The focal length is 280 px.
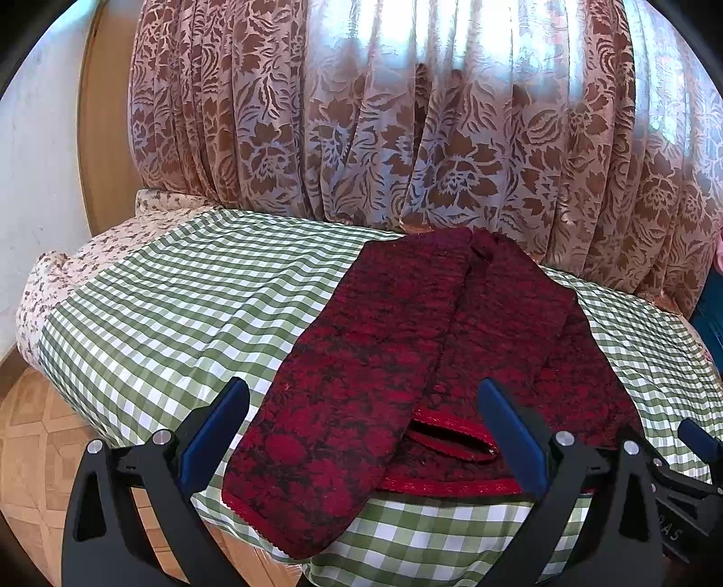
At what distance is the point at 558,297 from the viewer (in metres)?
0.356

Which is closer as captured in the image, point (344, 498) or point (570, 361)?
point (344, 498)

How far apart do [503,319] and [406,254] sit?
0.174m

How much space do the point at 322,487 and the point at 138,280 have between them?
0.502m

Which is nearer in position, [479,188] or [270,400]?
[270,400]

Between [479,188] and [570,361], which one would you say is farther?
[479,188]

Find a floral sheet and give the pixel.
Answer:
(68, 280)

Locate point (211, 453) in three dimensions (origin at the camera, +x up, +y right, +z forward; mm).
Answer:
(-48, -47, 69)

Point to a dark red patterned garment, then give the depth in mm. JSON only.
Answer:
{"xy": [407, 361], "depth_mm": 204}

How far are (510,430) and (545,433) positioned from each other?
12mm

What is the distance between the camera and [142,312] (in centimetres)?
31.5

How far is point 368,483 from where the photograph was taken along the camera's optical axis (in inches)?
5.32

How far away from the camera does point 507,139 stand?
0.431 m

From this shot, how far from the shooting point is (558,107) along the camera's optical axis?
1.090ft

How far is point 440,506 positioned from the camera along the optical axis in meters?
0.163

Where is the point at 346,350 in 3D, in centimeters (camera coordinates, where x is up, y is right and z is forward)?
(-3.9, -1.2, 22.2)

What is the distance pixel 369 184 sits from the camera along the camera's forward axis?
569 mm

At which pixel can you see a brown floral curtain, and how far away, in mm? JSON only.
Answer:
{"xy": [407, 127], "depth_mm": 462}

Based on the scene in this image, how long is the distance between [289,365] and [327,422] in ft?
0.226

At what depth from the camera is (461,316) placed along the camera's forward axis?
0.961ft

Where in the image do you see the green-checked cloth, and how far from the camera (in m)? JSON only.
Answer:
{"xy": [181, 316], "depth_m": 0.321}
